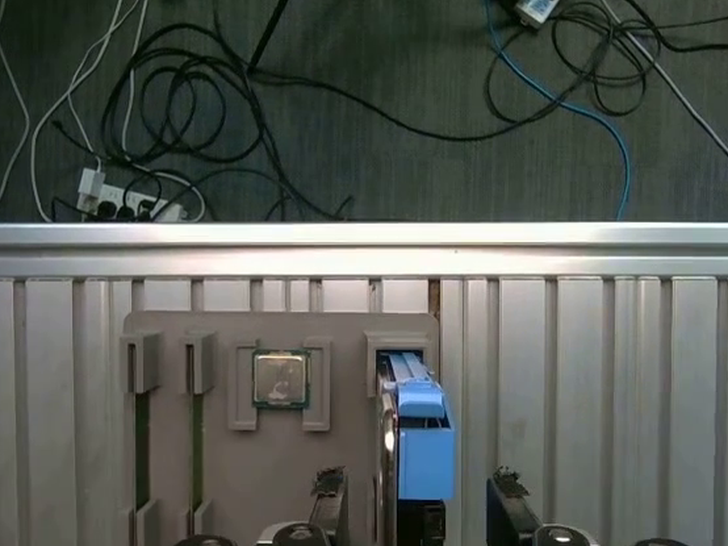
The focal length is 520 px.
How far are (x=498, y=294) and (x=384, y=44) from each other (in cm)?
99.5

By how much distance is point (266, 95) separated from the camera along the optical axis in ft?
3.913

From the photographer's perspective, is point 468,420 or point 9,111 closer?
point 468,420

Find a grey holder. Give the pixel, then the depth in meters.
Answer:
(227,499), 0.340 meters

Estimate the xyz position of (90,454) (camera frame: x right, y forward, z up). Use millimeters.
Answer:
(-184, 346, -122)

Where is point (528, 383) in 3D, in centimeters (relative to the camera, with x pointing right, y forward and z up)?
(11.2, 34.6, -7.5)

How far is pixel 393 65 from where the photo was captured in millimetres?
1189

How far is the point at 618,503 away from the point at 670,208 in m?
1.037

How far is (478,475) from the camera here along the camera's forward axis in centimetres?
34.5

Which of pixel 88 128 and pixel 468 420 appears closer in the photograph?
pixel 468 420

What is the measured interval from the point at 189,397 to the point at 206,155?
3.171 feet

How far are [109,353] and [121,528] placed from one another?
11.1cm

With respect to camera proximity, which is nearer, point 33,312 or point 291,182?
point 33,312

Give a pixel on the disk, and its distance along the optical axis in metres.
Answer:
[423,441], 0.188 metres

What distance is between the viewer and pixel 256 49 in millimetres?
1168

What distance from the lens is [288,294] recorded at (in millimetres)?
350

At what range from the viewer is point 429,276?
35.0cm

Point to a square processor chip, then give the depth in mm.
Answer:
(279,379), 328 mm

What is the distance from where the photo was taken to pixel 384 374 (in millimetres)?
274

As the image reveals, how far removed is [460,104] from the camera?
3.893ft
